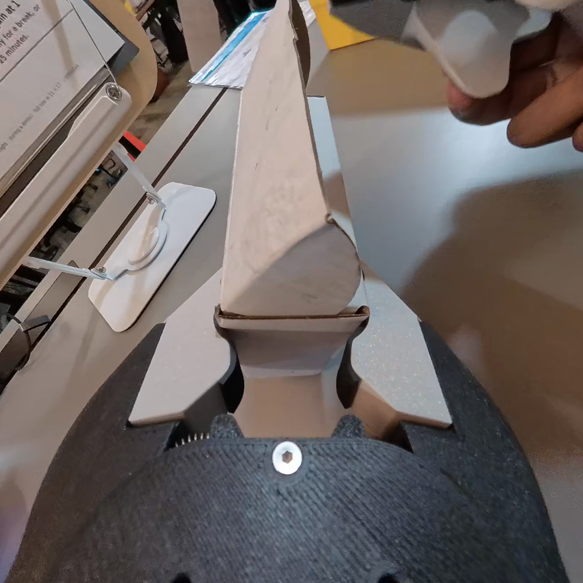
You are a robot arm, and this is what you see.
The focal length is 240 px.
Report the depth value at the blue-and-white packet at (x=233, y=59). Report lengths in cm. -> ~51.9 cm.
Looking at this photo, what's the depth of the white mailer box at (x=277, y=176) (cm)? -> ~8.0 cm.
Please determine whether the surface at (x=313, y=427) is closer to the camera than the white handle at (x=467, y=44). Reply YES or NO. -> NO.
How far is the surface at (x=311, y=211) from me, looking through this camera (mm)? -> ~64 mm.
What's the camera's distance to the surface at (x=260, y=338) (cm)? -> ~10.1 cm.
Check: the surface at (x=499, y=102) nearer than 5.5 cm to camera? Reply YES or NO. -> NO.
